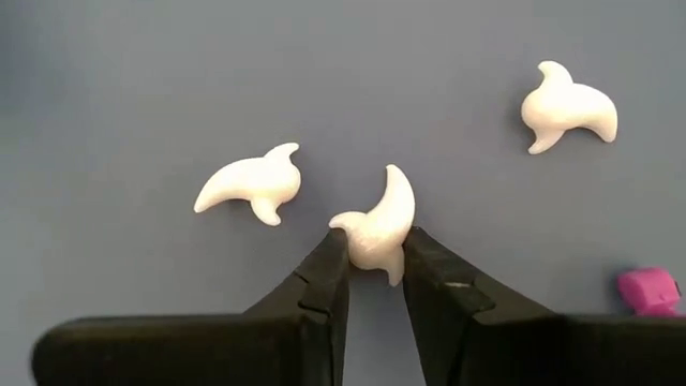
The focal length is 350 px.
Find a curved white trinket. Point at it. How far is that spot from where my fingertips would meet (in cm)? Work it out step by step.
Where the fingertips would meet: pixel (376, 252), depth ≈ 10.9 cm
Curved white trinket: pixel (565, 105), depth ≈ 10.1 cm
Forward = object depth - fingertip depth = 10.1 - 10.9 = -0.8 cm
Right of the fingertips ≈ 5.4 cm
Down from the fingertips ≈ -4.4 cm
Distance = sqrt(forward^2 + right^2 + down^2) = sqrt((-0.8)^2 + 5.4^2 + (-4.4)^2) = 7.0 cm
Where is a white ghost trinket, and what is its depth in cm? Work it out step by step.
Location: (377, 228)
Edge pixels: (352, 263), (414, 203)
Apparent size = sqrt((414 - 352)^2 + (263 - 203)^2) = 86 px
True size ≈ 2.7 cm
Distance from the camera = focal length * true size / apparent size = 350 * 2.7 / 86 = 11.0 cm
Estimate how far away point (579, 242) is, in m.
0.110
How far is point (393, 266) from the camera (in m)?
0.106
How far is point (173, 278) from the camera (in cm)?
11.3
